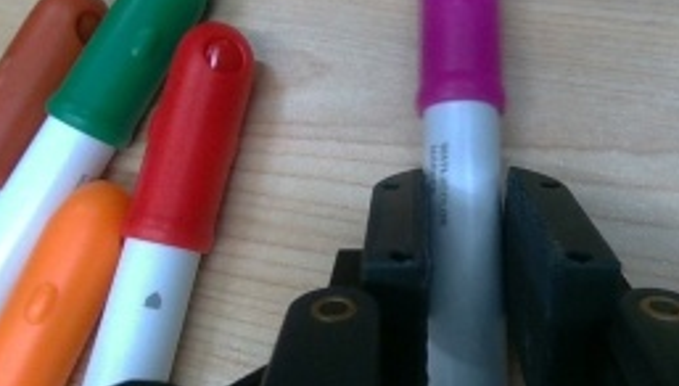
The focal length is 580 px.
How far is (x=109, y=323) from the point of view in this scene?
11.2cm

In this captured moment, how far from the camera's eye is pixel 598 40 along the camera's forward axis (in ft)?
0.372

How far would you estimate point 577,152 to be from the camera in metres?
0.110

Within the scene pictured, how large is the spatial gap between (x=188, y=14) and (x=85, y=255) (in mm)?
55

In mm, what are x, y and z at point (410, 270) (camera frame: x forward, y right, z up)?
(73, 9, -10)

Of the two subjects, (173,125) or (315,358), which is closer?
(315,358)

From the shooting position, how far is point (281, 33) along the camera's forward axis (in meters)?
0.134

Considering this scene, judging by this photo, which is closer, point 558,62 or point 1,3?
point 558,62

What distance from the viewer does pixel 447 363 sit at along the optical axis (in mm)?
84

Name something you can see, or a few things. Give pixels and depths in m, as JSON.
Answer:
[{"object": "magenta-capped marker", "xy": [461, 144], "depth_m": 0.090}]

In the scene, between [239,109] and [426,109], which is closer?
[426,109]

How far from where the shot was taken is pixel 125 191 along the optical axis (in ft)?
0.402

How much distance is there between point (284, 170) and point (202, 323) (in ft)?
0.118

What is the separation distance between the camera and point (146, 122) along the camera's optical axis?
0.445 feet

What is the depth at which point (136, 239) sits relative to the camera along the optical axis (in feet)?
0.373

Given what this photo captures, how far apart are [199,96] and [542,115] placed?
69 mm

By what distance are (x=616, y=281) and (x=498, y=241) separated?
24 mm

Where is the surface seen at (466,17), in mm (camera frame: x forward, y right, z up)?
(93, 21, 29)
